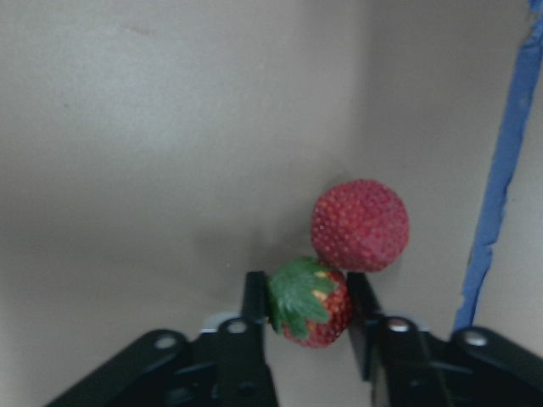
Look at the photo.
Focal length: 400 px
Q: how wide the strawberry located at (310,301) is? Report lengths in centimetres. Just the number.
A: 3
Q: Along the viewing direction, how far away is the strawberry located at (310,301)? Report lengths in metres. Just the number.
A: 0.13
